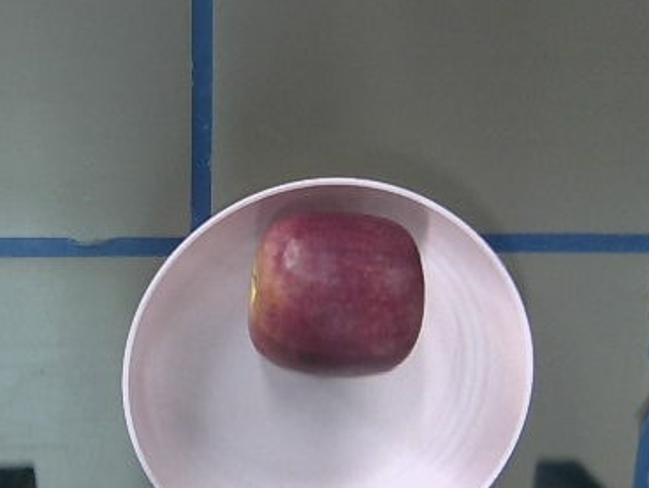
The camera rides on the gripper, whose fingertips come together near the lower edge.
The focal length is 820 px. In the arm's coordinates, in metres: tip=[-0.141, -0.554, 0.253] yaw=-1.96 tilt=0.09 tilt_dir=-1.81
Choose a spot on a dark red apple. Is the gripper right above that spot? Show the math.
Dark red apple: at (336, 305)
Spot straight below the gripper: (217, 265)
Offset right in the image ≈ 0.044 m
Offset up in the image ≈ -0.006 m
Image right, in the arm's axes = (cos(yaw), sin(yaw)) = (cos(-1.96), sin(-1.96)) = (-0.379, -0.925)
Image up, in the arm's axes = (-sin(yaw), cos(yaw)) = (0.925, -0.379)
Move = offset right · image right + offset up · image up = 0.044 · (-0.379, -0.925) + (-0.006) · (0.925, -0.379) = (-0.022, -0.038) m
New position = tip + move = (-0.141, -0.554) + (-0.022, -0.038) = (-0.163, -0.592) m
Distance to move = √((-0.022)² + (-0.038)²) = 0.044 m
Lined up (within 0.02 m)? 0.044 ≥ 0.02, so no
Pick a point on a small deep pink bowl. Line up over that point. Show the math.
Small deep pink bowl: at (298, 469)
Spot straight below the gripper: (217, 265)
Offset right in the image ≈ 0.041 m
Offset up in the image ≈ -0.111 m
Image right, in the arm's axes = (cos(yaw), sin(yaw)) = (cos(-1.96), sin(-1.96)) = (-0.379, -0.925)
Image up, in the arm's axes = (-sin(yaw), cos(yaw)) = (0.925, -0.379)
Move = offset right · image right + offset up · image up = 0.041 · (-0.379, -0.925) + (-0.111) · (0.925, -0.379) = (-0.118, 0.004) m
New position = tip + move = (-0.141, -0.554) + (-0.118, 0.004) = (-0.259, -0.550) m
Distance to move = √((-0.118)² + 0.004²) = 0.118 m
Lined up already (within 0.02 m)? 0.118 ≥ 0.02, so no
